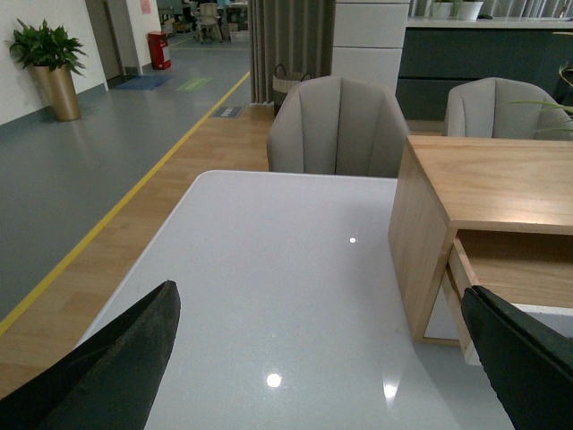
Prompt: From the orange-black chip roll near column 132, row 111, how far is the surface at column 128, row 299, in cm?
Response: no orange-black chip roll in view

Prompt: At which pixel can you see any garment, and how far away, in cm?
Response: garment not visible

Prompt: If you measured straight from the surface at column 284, row 117 to the surface at column 346, row 408 with a ruler, what would you get, in cm?
Response: 76.3

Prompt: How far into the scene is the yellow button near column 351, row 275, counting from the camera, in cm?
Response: not in this picture

Prompt: Compute the depth of the tabletop near column 268, row 269 in camera coordinates. I need it in cm.
Response: 65.4

